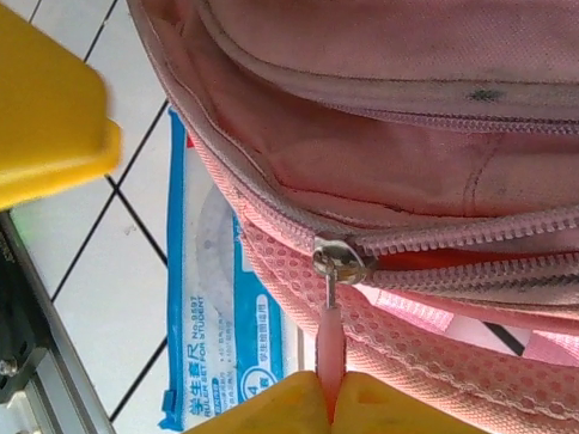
Find the depth of the spot at pixel (378,392). Tell me briefly.
Answer: Depth: 7.9cm.
Checking: how far is the spot at pixel (133,347) from my camera right now? Tell me briefly.
Answer: Close to 27.7cm.
Estimate how far from the lens the spot at pixel (534,96) is. Tell me briefly.
Answer: Roughly 10.4cm.
Depth order question: does the spot at pixel (498,347) come after the spot at pixel (360,250) going away from the camera?
Answer: Yes.
Tell me how far into the scene the spot at pixel (189,266) sits, measured from the camera. Tell me briefly.
Answer: Roughly 25.2cm from the viewpoint.
For this image, is the spot at pixel (197,107) less than 30cm away from the camera?
Answer: Yes.
